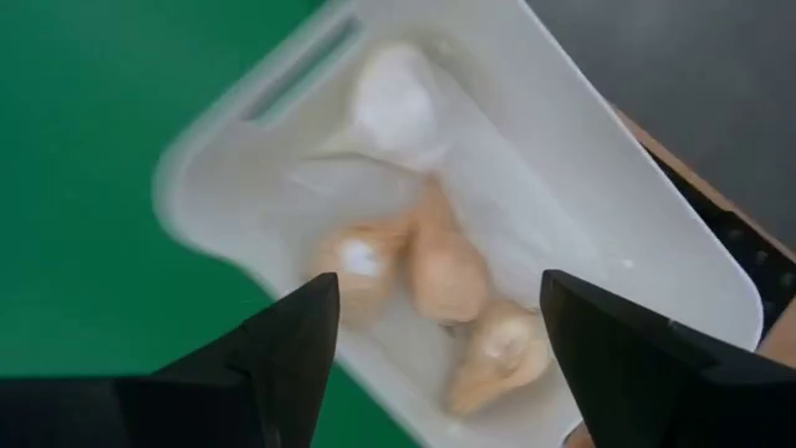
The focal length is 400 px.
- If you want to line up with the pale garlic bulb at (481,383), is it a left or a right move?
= right
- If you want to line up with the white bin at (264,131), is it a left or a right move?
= left
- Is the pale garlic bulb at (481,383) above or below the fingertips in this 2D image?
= below
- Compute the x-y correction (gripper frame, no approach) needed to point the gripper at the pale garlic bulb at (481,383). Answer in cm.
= 3.3 right / 9.2 down
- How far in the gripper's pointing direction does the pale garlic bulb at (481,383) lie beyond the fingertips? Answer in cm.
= 6.8
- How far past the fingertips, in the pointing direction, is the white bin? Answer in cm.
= 12.4
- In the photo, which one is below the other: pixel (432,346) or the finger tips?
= pixel (432,346)
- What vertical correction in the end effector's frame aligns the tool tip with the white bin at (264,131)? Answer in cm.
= 2.7 up
